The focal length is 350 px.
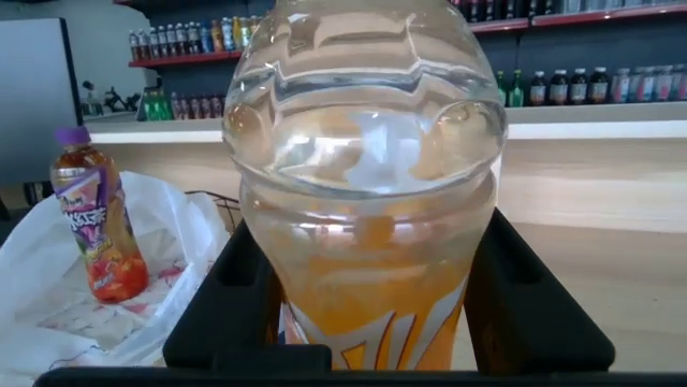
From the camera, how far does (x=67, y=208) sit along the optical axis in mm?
394

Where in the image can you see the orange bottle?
(365, 184)

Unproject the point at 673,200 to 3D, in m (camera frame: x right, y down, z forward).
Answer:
(0.443, 0.012, 0.465)

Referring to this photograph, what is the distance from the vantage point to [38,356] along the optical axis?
356 mm

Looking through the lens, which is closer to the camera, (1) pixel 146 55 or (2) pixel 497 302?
(2) pixel 497 302

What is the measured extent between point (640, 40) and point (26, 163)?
7.359 feet

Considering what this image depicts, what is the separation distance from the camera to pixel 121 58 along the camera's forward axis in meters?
3.492

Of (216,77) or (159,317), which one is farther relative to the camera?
(216,77)

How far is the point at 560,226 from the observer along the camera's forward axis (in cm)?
52.1

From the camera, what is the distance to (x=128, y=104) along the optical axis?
3.732 meters

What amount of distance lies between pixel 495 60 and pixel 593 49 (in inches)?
16.84

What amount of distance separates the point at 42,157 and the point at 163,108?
1.575 meters

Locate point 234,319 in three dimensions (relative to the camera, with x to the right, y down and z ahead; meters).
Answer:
(-0.022, 0.026, 0.071)

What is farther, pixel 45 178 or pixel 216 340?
pixel 45 178

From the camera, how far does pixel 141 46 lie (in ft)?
6.297

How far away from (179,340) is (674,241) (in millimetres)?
616

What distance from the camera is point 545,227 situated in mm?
522

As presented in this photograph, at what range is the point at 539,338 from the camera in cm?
6.4
